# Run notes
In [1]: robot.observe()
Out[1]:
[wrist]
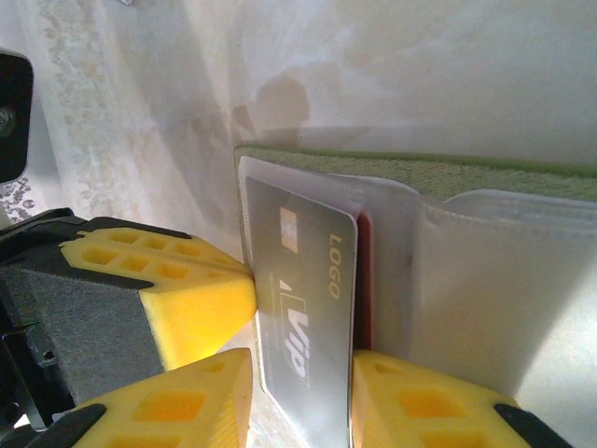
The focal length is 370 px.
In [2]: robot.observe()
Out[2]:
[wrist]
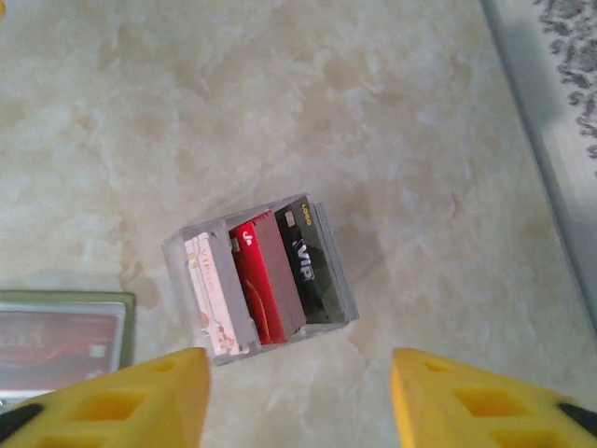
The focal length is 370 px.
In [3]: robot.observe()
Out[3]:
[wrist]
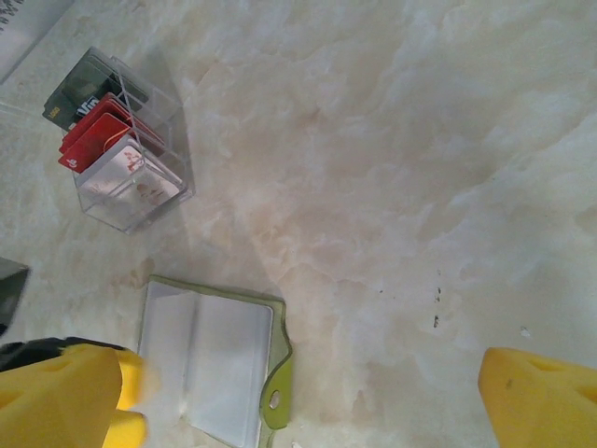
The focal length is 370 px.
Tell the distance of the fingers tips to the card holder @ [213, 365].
Approximately 0.19 metres
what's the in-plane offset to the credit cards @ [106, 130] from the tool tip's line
Left by 0.16 metres and up by 0.01 metres
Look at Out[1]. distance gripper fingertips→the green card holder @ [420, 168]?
Approximately 0.06 metres
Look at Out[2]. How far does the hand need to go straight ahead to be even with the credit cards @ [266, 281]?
Approximately 0.15 metres
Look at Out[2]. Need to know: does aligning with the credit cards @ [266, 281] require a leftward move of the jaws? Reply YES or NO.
YES
